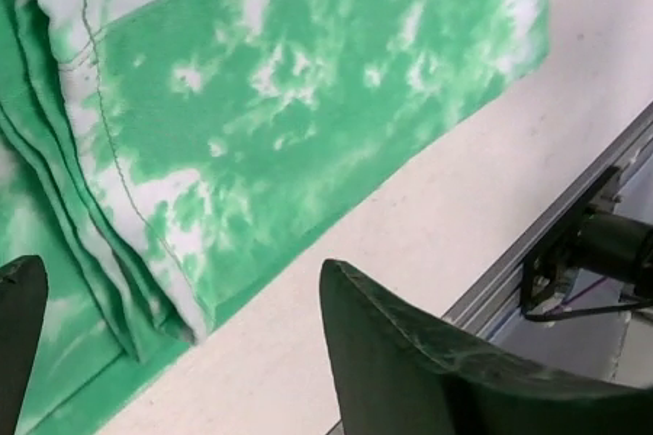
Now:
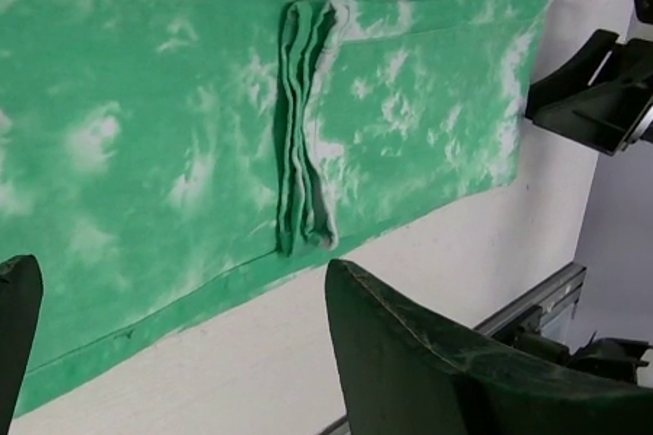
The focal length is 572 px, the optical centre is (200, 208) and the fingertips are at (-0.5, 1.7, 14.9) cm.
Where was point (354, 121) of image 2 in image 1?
[201, 127]
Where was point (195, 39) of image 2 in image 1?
out of view
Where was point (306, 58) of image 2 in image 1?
[39, 86]
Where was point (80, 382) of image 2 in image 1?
out of view
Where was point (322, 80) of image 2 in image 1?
[95, 103]
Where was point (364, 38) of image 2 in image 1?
out of view
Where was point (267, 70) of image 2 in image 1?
out of view
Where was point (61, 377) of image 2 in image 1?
out of view
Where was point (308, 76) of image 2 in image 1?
[57, 112]
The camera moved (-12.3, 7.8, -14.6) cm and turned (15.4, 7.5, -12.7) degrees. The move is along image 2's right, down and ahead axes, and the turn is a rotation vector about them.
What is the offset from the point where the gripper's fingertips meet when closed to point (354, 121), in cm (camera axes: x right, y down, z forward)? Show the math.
In image 1: (201, 127)
Lens distortion: small
Corrected for the turn = (201, 127) rotated by (-15.4, -7.5, 12.7) degrees = (127, 274)
Shift in x = 127 - 354 = -227 px
Pixels from centre = 127 - 200 = -73 px
Depth = (focal length * move right - pixels from centre * move ahead) / shift = (572 * (-12.3) - (-73) * (-14.6)) / (-227) = (-7035.6 - 1065.8) / (-227) = -8101.4 / (-227) = 35.7 cm
Right of the camera = (x - centre x) * depth / focal length = (354 - 200) * 35.7 / 572 = 9.6 cm
Down from the camera = (y - centre y) * depth / focal length = (121 - 208) * 35.7 / 572 = -5.4 cm
Offset = (right, down, depth) - fingertips = (9.6, -5.4, 35.7) - (-0.5, 1.7, 14.9) = (10.1, -7.1, 20.8) cm
Would the fingertips close on that exact spot? no
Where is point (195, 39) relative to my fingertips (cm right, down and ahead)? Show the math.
In image 1: out of view, so can't triangulate
Depth ~ 26.5 cm
Right of the camera = (x - centre x) * depth / focal length = (195 - 200) * 26.5 / 572 = -0.2 cm
Down from the camera = (y - centre y) * depth / focal length = (39 - 208) * 26.5 / 572 = -7.8 cm
Offset = (right, down, depth) - fingertips = (-0.2, -7.8, 26.5) - (-0.5, 1.7, 14.9) = (0.3, -9.5, 11.6) cm
Would the fingertips close on that exact spot? no
